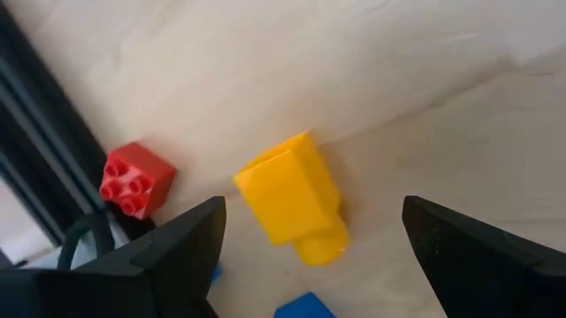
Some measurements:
(1) Tell me if the red block located at (138, 177) would slide into a 2.2 cm opening without touching the sides. (yes/no)
Solution: no
